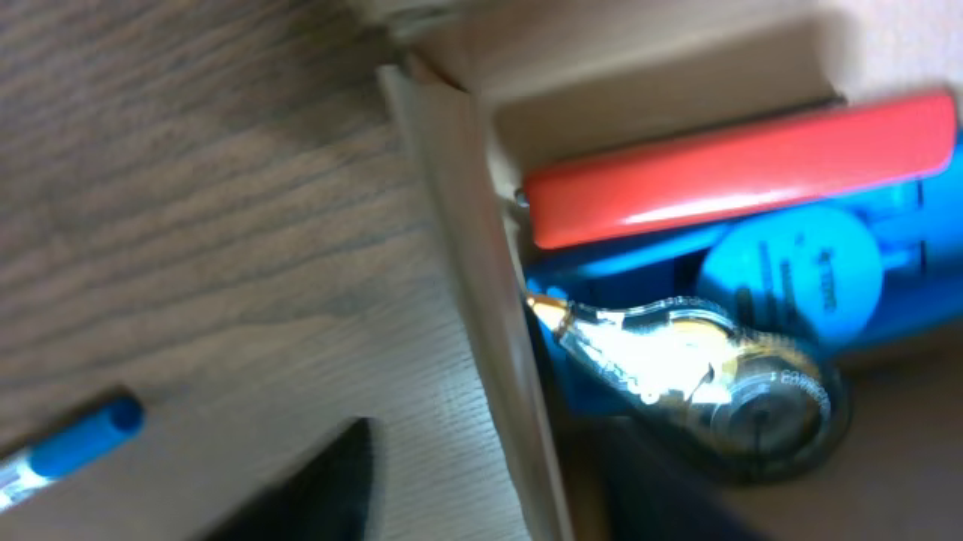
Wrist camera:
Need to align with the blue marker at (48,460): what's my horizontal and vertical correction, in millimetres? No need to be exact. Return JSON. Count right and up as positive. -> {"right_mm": -160, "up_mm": -69}
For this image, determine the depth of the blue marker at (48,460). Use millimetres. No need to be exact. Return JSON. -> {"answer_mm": 178}
